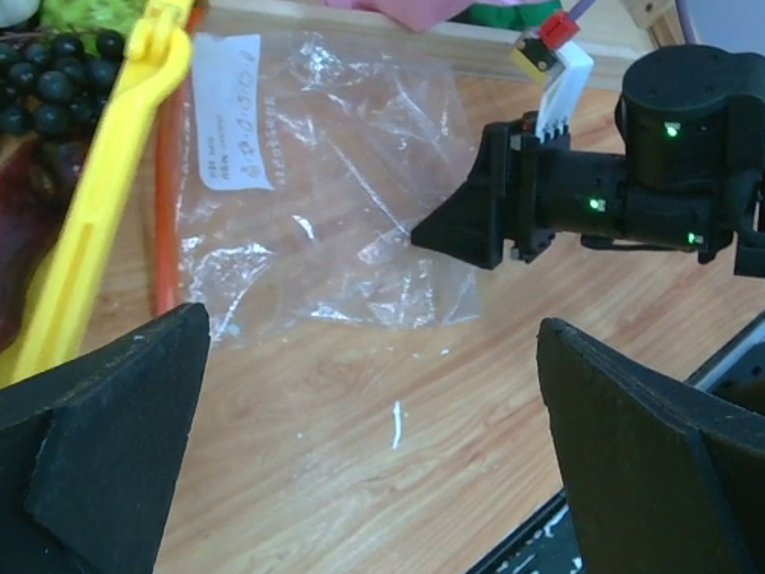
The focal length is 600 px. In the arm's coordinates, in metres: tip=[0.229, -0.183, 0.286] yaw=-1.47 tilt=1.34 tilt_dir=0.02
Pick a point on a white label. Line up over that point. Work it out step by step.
White label: pixel (226, 61)
Spot straight below the gripper: (219, 451)
Offset right in the picture ≈ -0.039 m
Offset up in the picture ≈ 0.256 m
Picture right, in the arm's axes = (cos(yaw), sin(yaw)) = (cos(-1.47), sin(-1.47)) = (0.101, -0.995)
Picture up, in the arm's axes = (-sin(yaw), cos(yaw)) = (0.995, 0.101)
Move = offset right × picture right + offset up × picture up = -0.039 × (0.101, -0.995) + 0.256 × (0.995, 0.101) = (0.251, 0.065) m
Target = tip + move = (0.229, -0.183) + (0.251, 0.065) = (0.480, -0.118) m
Length of the move = √(0.251² + 0.065²) = 0.259 m
Lined up already (within 0.02 m)? 0.259 ≥ 0.02, so no
